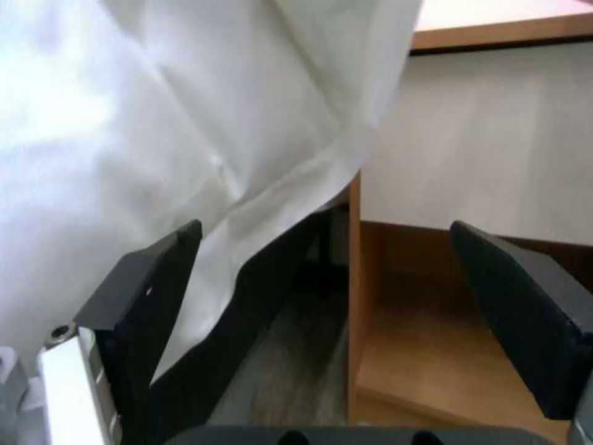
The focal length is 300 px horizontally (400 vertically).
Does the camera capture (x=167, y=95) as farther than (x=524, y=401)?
No

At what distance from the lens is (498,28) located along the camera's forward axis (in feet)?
0.888

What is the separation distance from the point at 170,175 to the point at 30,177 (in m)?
0.061

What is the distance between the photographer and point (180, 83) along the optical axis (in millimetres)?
161

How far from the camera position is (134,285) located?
8.6 centimetres

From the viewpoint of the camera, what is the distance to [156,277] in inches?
3.64

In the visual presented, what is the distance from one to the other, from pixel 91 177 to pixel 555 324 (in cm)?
16.9

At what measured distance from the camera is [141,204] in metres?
0.154

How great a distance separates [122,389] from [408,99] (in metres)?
0.336

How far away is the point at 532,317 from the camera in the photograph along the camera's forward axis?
8.4 centimetres

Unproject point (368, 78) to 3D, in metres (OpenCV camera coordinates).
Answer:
(0.052, -0.078, 0.222)

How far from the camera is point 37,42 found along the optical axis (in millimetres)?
110

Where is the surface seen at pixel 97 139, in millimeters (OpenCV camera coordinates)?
(-87, -27, 132)

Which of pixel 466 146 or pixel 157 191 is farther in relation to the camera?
pixel 466 146

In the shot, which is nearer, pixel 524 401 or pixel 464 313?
pixel 524 401

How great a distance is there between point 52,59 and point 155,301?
8.5 centimetres

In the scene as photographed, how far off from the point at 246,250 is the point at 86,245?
3.89 inches

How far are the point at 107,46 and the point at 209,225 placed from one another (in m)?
0.084

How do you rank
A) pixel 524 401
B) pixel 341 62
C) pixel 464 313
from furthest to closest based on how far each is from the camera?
pixel 464 313
pixel 524 401
pixel 341 62

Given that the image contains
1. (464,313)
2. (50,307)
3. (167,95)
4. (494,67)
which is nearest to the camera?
(50,307)

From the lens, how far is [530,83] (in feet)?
0.940

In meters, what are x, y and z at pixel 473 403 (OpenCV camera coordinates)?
(0.263, 0.204, 0.447)

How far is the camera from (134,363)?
0.263 ft
